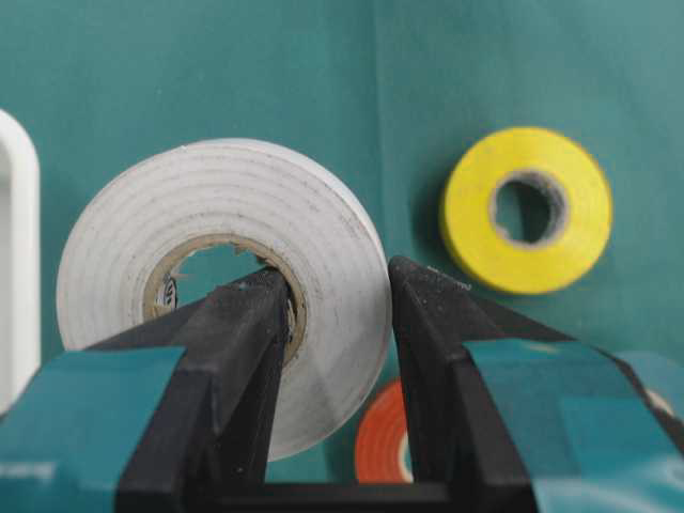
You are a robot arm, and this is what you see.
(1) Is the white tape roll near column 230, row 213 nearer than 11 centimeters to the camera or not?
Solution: No.
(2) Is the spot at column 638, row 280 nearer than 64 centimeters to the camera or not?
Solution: Yes.
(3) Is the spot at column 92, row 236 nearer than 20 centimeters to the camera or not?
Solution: Yes.
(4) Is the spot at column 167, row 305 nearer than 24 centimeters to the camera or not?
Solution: Yes.
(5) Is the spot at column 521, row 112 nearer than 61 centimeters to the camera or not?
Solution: Yes.
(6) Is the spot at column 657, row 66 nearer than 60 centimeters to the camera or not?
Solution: Yes.
